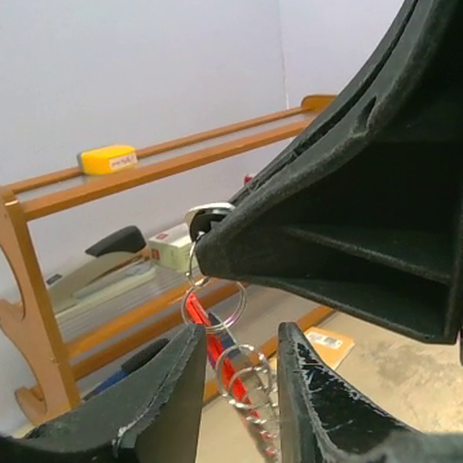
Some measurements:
Robot, how far forward along the tool axis is the wooden rack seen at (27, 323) from your fingertips?
=> ~17.7 cm
For alignment with the wooden rack, would you move the gripper left or right?
=> left
